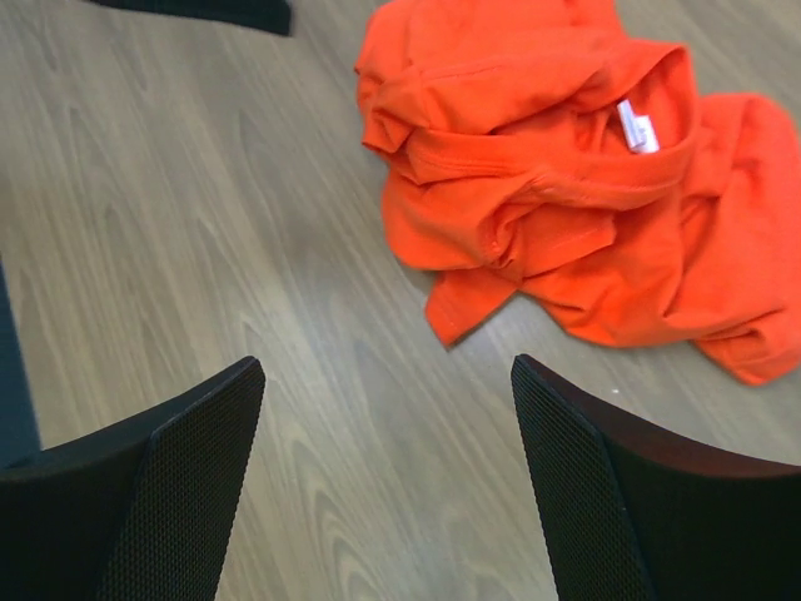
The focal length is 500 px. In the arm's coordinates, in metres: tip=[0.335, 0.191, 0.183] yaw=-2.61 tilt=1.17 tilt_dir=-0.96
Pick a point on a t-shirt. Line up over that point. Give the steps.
T-shirt: at (563, 188)
Going straight down, the gripper lands at: (445, 409)
Gap right in the picture ~ 0.072 m
Gap up in the picture ~ 0.104 m
Picture right, in the arm's axes = (cos(yaw), sin(yaw)) = (cos(-2.61), sin(-2.61)) = (-0.862, -0.507)
Picture up, in the arm's axes = (-sin(yaw), cos(yaw)) = (0.507, -0.862)
Move = gap right * picture right + gap up * picture up = 0.072 * (-0.862, -0.507) + 0.104 * (0.507, -0.862) = (-0.009, -0.126) m
Target = tip + move = (0.335, 0.191) + (-0.009, -0.126) = (0.326, 0.065) m
Distance to move = sqrt((-0.009)**2 + (-0.126)**2) = 0.126 m
Lined up to begin with (within 0.02 m)? 0.126 >= 0.02, so no
